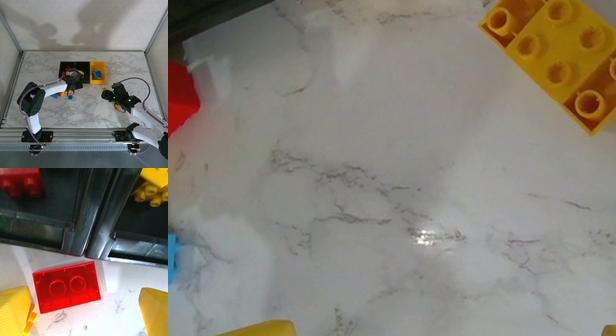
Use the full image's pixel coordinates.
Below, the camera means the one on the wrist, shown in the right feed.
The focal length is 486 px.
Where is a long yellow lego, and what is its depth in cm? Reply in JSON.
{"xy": [569, 47], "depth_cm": 17.1}
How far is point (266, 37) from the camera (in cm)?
27.5
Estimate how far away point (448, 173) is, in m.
0.21
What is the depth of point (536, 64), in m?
0.18
